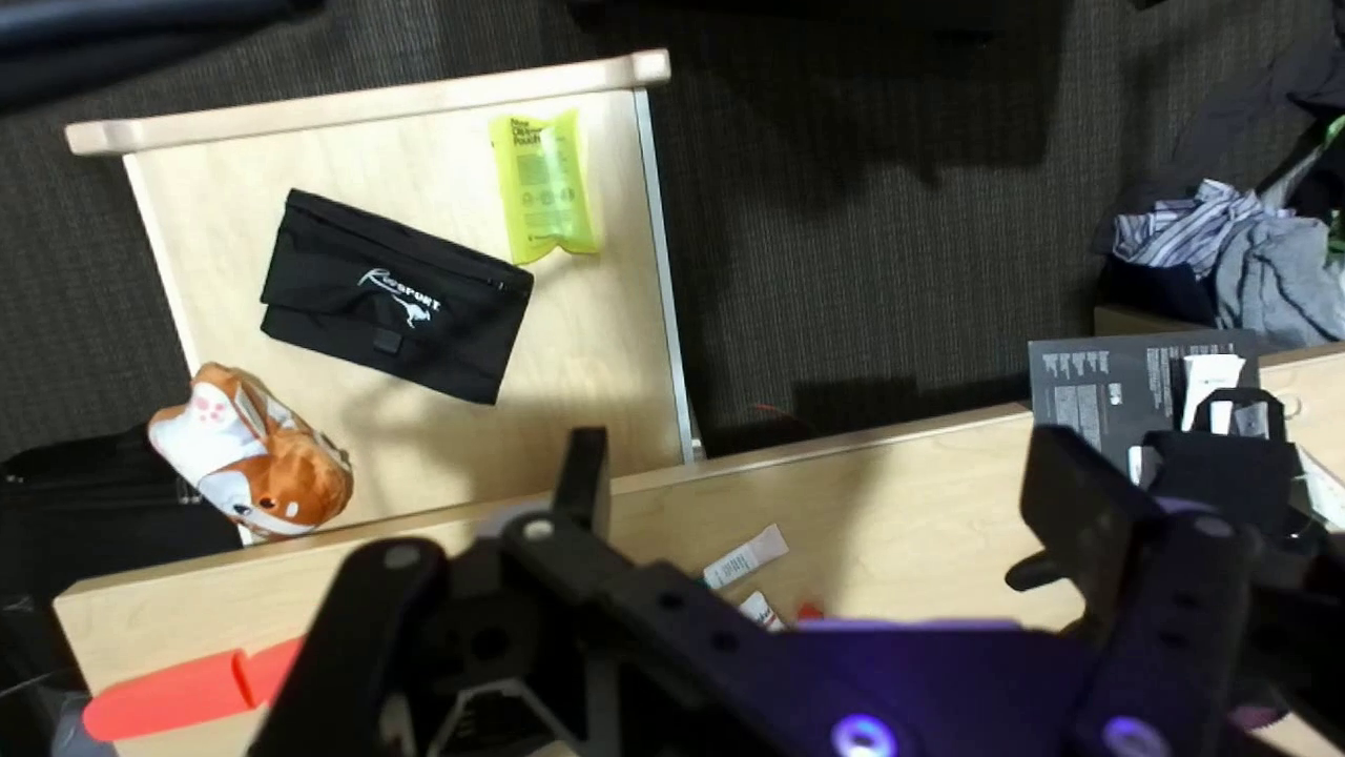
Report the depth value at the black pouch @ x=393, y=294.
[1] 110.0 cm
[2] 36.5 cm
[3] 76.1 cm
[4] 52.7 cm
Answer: 4
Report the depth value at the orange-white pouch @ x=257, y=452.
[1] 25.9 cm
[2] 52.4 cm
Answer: 2
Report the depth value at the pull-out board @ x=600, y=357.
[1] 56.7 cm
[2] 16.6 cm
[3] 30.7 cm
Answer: 1
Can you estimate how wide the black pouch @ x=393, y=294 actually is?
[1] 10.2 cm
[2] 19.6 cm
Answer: 1
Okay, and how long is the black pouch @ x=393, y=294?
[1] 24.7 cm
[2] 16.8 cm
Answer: 2
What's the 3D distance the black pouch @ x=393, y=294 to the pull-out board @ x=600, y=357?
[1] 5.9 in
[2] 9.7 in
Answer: 1
